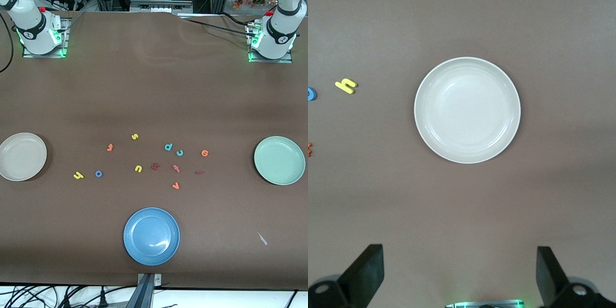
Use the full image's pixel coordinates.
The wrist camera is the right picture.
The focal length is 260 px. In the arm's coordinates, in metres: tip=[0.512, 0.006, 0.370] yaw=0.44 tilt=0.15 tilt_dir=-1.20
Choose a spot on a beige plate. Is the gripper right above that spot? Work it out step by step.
Beige plate: pixel (466, 110)
Spot straight below the gripper: (474, 137)
Error right in the image ≈ -0.013 m
Error up in the image ≈ 0.054 m
Image right, in the arm's axes = (cos(yaw), sin(yaw)) = (cos(0.44), sin(0.44)) = (0.905, 0.426)
Image up, in the arm's axes = (-sin(yaw), cos(yaw)) = (-0.426, 0.905)
Move = error right · image right + error up · image up = -0.013 · (0.905, 0.426) + 0.054 · (-0.426, 0.905) = (-0.035, 0.043) m
Target = tip + move = (0.512, 0.006) + (-0.035, 0.043) = (0.477, 0.049) m
Length of the move = √((-0.035)² + 0.043²) = 0.055 m
Lined up (within 0.02 m)? 0.055 ≥ 0.02, so no
